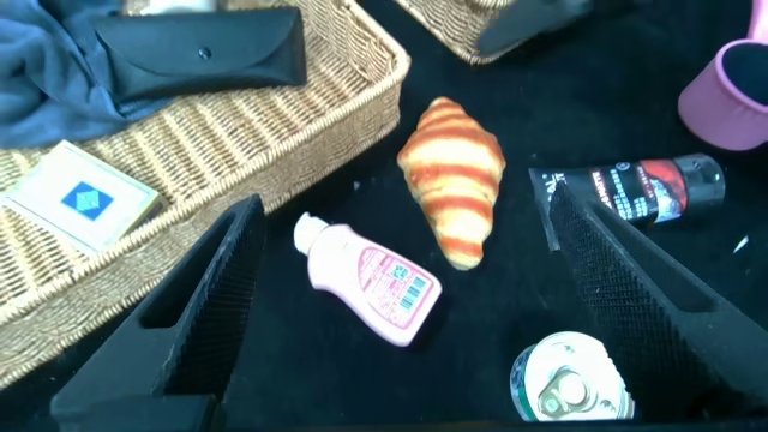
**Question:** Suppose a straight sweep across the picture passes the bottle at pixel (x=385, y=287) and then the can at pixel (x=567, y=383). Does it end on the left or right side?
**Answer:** Right.

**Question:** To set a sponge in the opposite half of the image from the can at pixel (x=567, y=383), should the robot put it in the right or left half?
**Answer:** Left.

